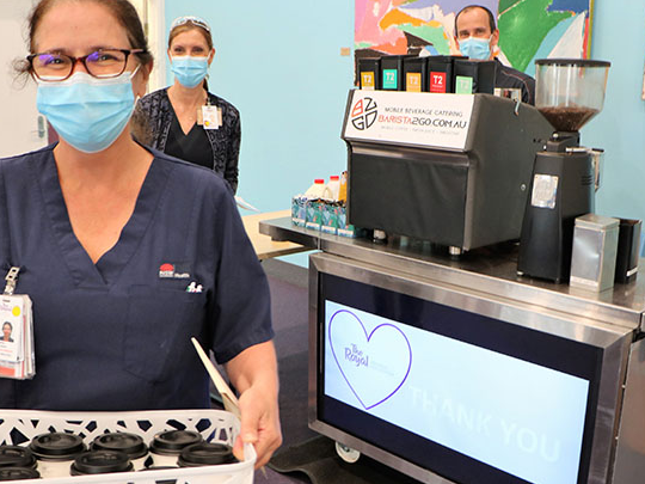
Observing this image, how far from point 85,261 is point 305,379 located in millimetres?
2583

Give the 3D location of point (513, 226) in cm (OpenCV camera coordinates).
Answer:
(61, -5, 245)

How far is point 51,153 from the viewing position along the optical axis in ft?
4.27

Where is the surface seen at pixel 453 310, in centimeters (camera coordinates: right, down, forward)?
(40, 21, 232)

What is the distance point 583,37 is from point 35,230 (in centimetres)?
317

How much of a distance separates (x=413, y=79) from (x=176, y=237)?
1.35 metres

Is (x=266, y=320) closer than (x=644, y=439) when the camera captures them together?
Yes

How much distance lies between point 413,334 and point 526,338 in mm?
400

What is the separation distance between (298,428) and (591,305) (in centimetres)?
154

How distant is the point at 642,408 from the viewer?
209 cm

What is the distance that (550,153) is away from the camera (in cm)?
216

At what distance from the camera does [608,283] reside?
2123 millimetres

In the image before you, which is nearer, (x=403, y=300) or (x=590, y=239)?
(x=590, y=239)

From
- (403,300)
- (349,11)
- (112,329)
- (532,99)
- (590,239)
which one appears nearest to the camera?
(112,329)

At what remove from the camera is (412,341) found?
8.01ft

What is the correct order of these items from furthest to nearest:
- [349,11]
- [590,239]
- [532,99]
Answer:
[349,11] → [532,99] → [590,239]

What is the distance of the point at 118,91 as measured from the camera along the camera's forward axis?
1291 millimetres

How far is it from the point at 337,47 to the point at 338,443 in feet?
10.1

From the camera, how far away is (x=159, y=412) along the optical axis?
1.16m

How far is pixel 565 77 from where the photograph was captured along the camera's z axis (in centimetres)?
232

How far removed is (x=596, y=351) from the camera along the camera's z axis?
79.1 inches

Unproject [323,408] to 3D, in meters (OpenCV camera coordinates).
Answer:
(0.00, 0.62, 2.82)

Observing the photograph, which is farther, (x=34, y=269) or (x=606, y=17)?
(x=606, y=17)
